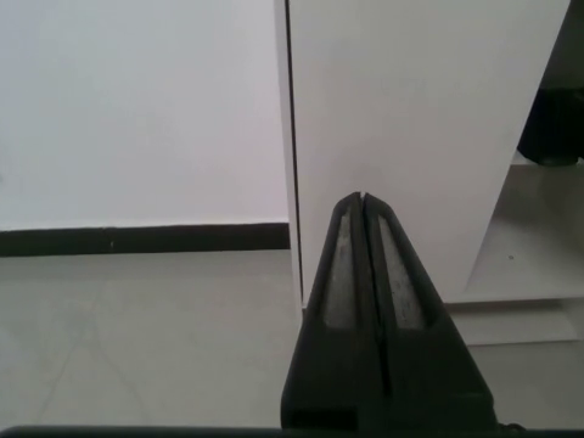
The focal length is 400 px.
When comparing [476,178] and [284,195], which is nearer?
[476,178]

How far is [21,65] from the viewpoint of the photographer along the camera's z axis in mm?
599

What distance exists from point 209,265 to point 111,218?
200 mm

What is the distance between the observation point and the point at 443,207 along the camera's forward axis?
432 millimetres

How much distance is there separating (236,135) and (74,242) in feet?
1.316

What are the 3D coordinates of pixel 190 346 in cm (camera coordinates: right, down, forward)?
(-16.6, 21.0, 66.7)

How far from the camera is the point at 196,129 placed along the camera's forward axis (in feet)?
2.144

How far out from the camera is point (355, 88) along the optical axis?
13.39 inches

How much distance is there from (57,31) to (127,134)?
0.161 metres

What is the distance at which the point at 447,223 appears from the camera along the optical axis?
1.472ft

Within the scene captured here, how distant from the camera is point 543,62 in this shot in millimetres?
328

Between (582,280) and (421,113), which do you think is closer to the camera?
(421,113)

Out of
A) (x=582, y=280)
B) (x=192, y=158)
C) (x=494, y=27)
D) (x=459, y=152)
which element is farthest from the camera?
(x=192, y=158)

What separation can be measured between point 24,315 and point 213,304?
1.084 ft

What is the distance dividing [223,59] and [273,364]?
18.42 inches

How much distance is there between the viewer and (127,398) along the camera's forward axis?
0.609 meters

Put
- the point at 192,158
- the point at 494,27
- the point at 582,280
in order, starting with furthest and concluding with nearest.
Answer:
1. the point at 192,158
2. the point at 582,280
3. the point at 494,27

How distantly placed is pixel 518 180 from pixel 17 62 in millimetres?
829

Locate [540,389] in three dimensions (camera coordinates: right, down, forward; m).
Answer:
(0.383, 0.264, 0.569)

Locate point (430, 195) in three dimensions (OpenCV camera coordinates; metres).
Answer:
(0.151, -0.026, 0.420)

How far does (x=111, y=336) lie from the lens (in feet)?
2.275

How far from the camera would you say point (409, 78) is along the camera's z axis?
33.6cm
